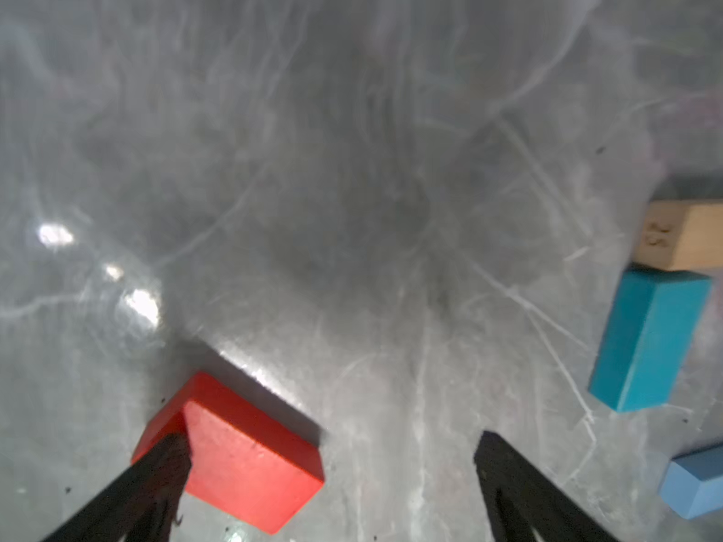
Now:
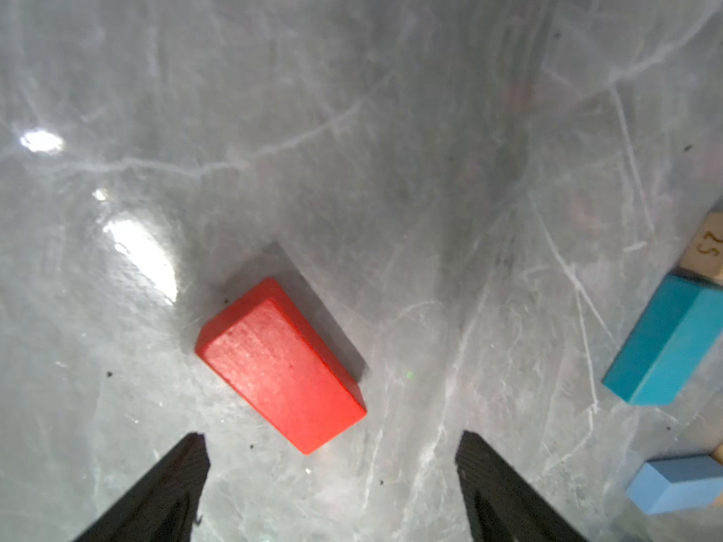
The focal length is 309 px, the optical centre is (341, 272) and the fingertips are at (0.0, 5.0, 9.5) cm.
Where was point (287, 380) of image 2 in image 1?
[231, 468]
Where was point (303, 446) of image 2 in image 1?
[267, 526]
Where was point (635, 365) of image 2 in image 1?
[614, 368]
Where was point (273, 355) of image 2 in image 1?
[211, 447]
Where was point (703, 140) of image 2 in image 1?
[615, 138]
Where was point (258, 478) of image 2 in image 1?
out of view
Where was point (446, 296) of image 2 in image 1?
[386, 346]
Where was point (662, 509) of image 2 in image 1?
[703, 509]
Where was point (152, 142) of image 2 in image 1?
[56, 280]
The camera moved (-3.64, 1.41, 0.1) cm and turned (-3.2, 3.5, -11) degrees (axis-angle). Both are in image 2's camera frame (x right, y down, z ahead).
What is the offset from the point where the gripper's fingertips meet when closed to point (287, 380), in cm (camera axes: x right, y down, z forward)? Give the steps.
Same point in image 1: (231, 468)
Lens distortion: small
Corrected for the turn = (231, 468) rotated by (3.2, -3.5, 11) degrees = (179, 424)
Shift in x = 179 - 287 = -108 px
Pixels from centre = 179 - 341 = -162 px
Depth = (focal length × move right - pixels from centre × move ahead) / shift = (309 × (-3.64) - (-162) × 0.1) / (-108) = (-1124.76 - (-16.2)) / (-108) = -1108.56 / (-108) = 10.3 cm
Right of the camera ≈ -1.8 cm
Down from the camera ≈ 3.3 cm
From the fingertips = (right, down, depth) - fingertips = (-1.8, 3.3, 10.3) - (0.0, 5.0, 9.5) = (-1.8, -1.7, 0.8) cm
Between the fingers? maybe
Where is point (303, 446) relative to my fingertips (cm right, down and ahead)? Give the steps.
Same point in image 1: (267, 526)
Lens distortion: small
Corrected for the turn = (267, 526) rotated by (3.2, -3.5, 11) degrees = (205, 483)
Shift in x = 205 - 303 = -98 px
Pixels from centre = 205 - 341 = -136 px
Depth = (focal length × move right - pixels from centre × move ahead) / shift = (309 × (-3.64) - (-136) × 0.1) / (-98) = (-1124.76 - (-13.6)) / (-98) = -1111.16 / (-98) = 11.3 cm
Right of the camera ≈ -1.4 cm
Down from the camera ≈ 5.9 cm
From the fingertips = (right, down, depth) - fingertips = (-1.4, 5.9, 11.3) - (0.0, 5.0, 9.5) = (-1.4, 0.9, 1.8) cm
Between the fingers? maybe
